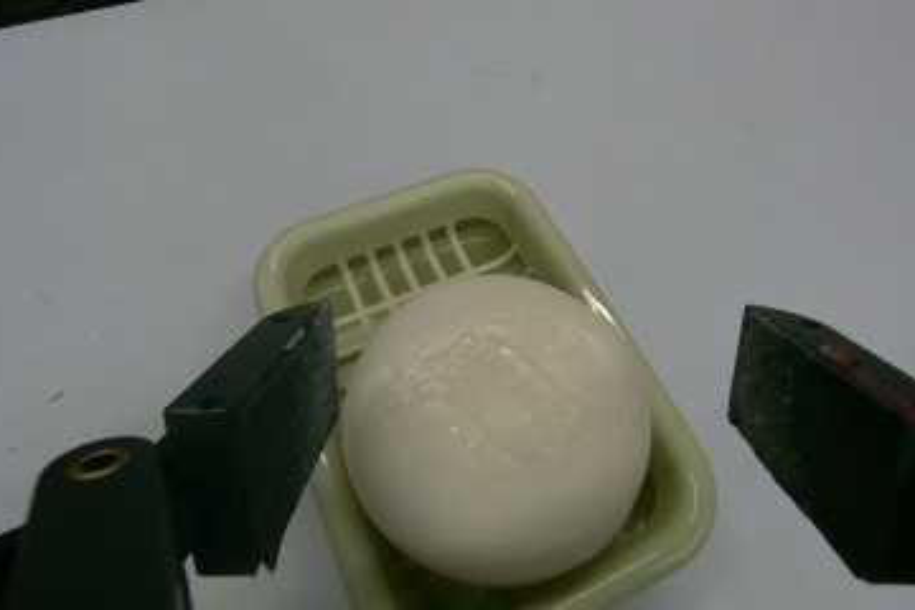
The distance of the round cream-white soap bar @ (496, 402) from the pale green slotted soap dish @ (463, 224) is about 7.6 cm.
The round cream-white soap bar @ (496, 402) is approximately 6.2 cm in width.
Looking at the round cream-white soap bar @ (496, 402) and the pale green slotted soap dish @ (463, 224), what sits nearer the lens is the round cream-white soap bar.
